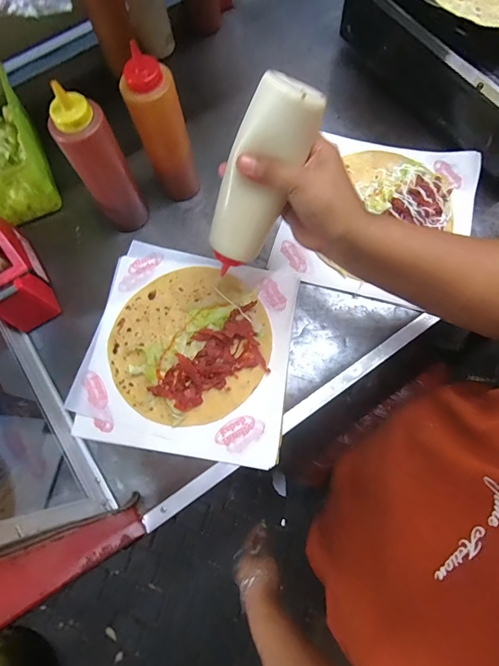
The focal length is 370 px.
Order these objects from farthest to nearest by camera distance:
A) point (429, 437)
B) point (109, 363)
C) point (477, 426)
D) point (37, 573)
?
point (109, 363) → point (429, 437) → point (477, 426) → point (37, 573)

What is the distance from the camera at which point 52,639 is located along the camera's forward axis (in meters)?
1.290

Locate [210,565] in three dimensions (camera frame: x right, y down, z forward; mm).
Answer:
(-144, 867, 1379)

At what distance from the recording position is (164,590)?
1355 millimetres

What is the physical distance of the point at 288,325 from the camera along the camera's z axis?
0.497m

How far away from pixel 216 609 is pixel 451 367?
1.182 metres

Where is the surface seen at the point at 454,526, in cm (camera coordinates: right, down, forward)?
(13.6, 12.8, 24.5)

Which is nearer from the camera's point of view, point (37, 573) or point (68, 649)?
point (37, 573)

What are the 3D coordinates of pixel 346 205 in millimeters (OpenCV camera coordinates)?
(91, -120, 349)

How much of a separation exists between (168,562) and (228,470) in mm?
1193

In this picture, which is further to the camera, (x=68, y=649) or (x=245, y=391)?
(x=68, y=649)

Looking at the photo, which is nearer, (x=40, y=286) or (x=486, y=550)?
(x=486, y=550)

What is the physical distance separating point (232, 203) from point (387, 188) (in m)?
0.274

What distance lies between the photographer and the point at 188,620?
1333 mm

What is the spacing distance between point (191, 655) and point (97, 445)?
1301 mm

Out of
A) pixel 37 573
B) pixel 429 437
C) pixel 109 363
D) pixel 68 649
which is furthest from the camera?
pixel 68 649

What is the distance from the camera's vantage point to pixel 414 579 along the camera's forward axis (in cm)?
23.1

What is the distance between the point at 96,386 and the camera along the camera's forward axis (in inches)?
18.82

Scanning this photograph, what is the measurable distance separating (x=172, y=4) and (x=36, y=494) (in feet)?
2.586

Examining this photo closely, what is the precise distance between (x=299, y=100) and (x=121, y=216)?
31.4 centimetres

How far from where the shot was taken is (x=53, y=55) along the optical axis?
586 mm

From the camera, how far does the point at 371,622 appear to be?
236 millimetres

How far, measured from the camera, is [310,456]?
38.04 inches
